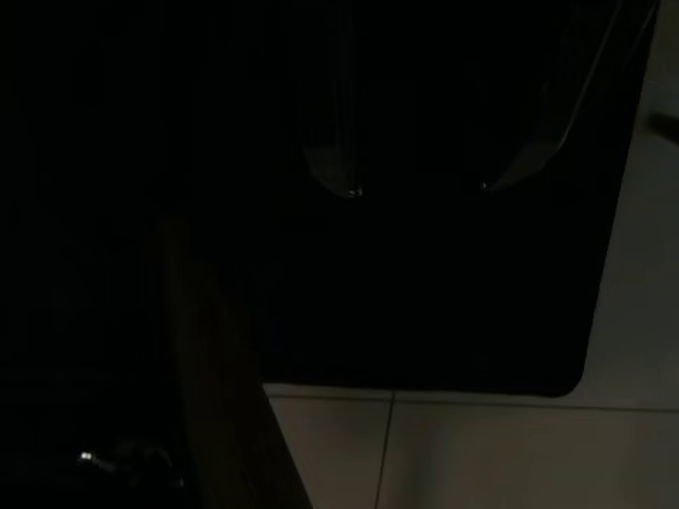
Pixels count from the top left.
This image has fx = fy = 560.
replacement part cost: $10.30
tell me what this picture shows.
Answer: it's a dim view of two gripper fingers over a black, round-cornered surface, with pale floor tiles beyond it and a brown strip at the lower left.
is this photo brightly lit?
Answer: no, it's very dark.
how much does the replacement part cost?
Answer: the replacement part costs $10.30.
What's the camera depth reading for the spot at pixel <417, 485> (centimeters)?
Answer: The image puts the spot at pixel <417, 485> at a depth of 84.0 centimeters.
Quick sanity check: the black mat at pixel <457, 311> more than 38 centimeters out from the camera? Yes or no?
Answer: yes
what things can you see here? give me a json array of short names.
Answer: ["black mat-like surface", "pale tiled floor", "two gripper fingers", "brown strip", "small shiny object"]
how far the black mat at pixel <457, 311> from the spot at pixel <634, 386>
I need it in centimeters.
Answer: The distance separating the black mat at pixel <457, 311> and the spot at pixel <634, 386> is roughly 31.7 centimeters.
